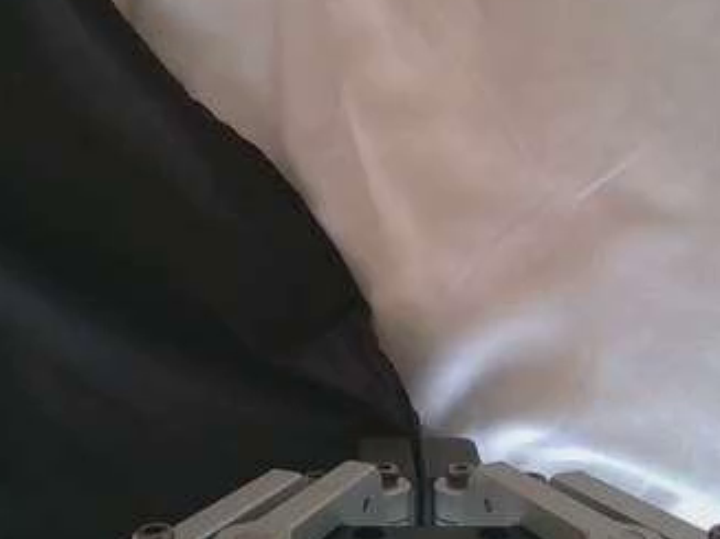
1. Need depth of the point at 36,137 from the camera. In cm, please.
37.3 centimetres
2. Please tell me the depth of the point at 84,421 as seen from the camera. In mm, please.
313 millimetres
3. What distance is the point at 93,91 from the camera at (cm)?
35.8 centimetres
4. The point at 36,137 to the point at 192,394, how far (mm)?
158 millimetres
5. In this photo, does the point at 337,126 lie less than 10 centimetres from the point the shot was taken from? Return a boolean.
false
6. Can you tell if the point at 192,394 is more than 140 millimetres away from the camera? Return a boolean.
true
